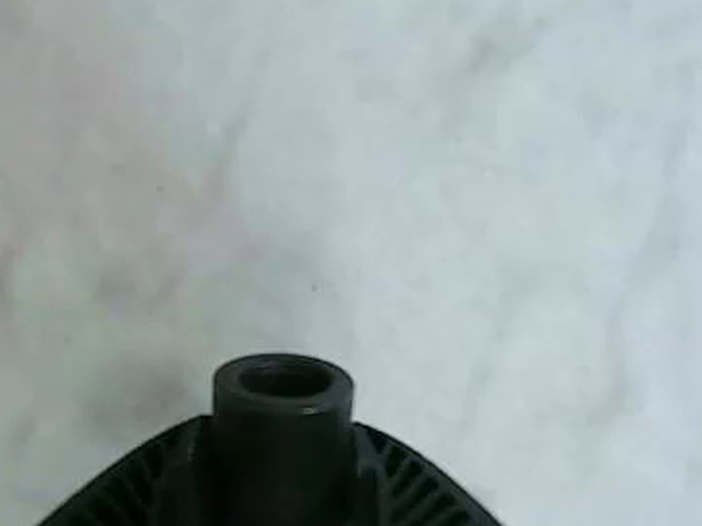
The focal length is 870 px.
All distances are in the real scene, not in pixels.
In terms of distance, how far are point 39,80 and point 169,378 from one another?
0.194 feet

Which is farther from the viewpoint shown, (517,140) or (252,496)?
(517,140)

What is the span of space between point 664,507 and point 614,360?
1.29 inches

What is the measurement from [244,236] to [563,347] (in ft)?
0.22

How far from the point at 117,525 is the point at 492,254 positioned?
0.305ft

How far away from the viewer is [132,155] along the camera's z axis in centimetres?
16.1

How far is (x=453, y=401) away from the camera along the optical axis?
171 mm

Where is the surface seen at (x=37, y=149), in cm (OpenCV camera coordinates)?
(-5.7, -2.1, 15.8)

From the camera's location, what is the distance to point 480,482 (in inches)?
6.82

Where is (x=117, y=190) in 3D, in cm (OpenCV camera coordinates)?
(-4.3, -1.3, 16.0)

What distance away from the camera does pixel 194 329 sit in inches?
6.39

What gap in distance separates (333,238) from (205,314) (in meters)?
0.03

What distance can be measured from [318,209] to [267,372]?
4.3 centimetres

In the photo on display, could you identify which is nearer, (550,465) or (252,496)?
(252,496)

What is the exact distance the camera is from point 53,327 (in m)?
0.16

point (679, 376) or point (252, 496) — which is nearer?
point (252, 496)

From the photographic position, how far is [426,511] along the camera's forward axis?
11.1 centimetres

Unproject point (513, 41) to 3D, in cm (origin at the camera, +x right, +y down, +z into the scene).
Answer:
(3.1, -4.2, 17.2)

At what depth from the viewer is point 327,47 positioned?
166 millimetres

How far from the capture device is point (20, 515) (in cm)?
15.9

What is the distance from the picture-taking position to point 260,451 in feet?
0.39
